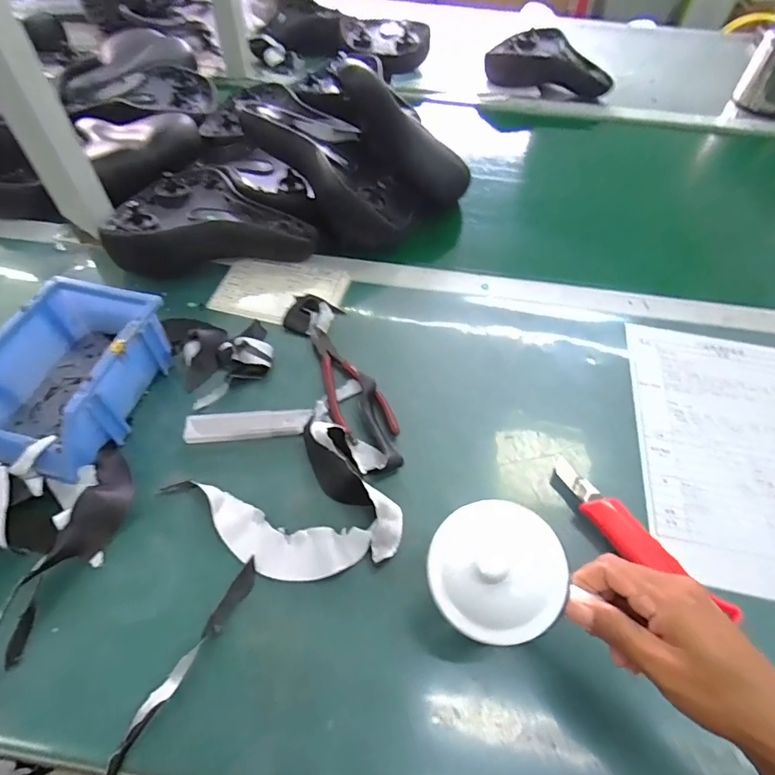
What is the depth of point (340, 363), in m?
0.48
